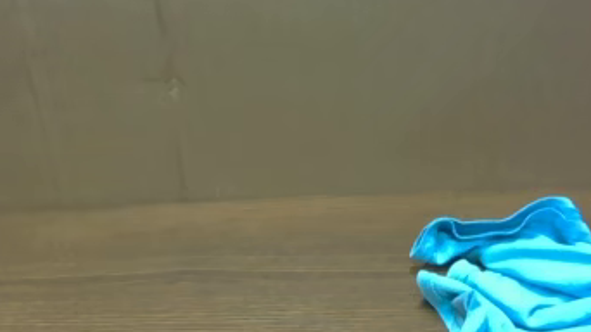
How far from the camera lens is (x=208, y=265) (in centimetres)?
50.0

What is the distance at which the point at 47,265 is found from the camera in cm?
50.9

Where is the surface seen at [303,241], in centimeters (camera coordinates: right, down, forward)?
(0.6, 7.3, 53.8)

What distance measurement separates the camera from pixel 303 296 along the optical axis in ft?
1.480

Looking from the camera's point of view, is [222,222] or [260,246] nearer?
[260,246]

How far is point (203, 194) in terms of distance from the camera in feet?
2.077

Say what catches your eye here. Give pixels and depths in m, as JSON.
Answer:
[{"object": "bright blue shirt", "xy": [590, 317], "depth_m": 0.377}]

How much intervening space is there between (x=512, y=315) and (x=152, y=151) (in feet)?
1.300

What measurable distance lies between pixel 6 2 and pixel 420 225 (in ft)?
1.542

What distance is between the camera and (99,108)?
59.4cm

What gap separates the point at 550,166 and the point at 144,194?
0.445 meters

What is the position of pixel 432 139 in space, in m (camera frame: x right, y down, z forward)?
(0.143, -0.027, 0.617)

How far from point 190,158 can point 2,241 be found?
219 mm

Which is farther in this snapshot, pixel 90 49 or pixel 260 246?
pixel 90 49

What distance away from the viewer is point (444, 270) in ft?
1.569

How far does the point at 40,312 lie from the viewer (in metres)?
0.438

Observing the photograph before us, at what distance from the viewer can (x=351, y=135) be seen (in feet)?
2.012

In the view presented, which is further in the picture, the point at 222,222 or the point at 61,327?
the point at 222,222
